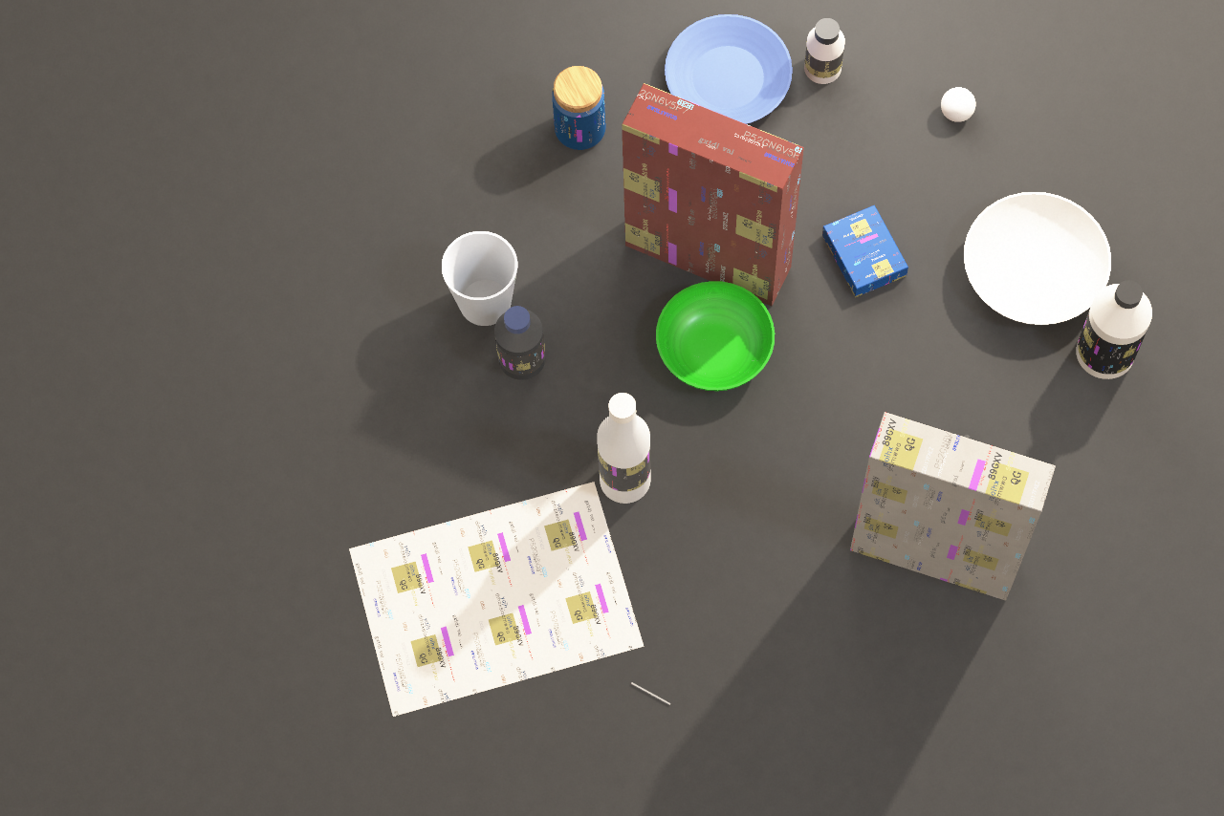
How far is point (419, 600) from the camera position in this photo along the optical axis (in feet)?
9.808

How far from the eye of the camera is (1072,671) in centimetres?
294.3

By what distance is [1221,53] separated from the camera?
10.634 feet

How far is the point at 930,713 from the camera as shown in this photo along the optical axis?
292.8 cm

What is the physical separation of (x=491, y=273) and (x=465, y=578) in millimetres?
382

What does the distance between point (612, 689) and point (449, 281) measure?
52.2 centimetres

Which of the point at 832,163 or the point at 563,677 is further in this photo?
the point at 832,163

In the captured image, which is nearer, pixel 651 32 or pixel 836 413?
pixel 836 413

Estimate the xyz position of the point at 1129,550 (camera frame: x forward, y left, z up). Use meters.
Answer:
(2.997, -0.600, -0.166)

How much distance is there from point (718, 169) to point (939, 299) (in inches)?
15.89

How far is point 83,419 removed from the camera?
10.113ft

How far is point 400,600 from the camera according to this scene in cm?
299.0

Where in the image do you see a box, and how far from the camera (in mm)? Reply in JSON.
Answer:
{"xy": [710, 193], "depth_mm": 2923}

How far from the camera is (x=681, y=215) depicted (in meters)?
3.008

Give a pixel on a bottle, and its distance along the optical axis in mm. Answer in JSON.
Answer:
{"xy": [520, 343], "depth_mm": 3008}

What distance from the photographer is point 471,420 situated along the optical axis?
307.3cm

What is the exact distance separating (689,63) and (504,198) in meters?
0.294

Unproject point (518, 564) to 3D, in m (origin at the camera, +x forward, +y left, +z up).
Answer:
(3.004, 0.108, -0.182)
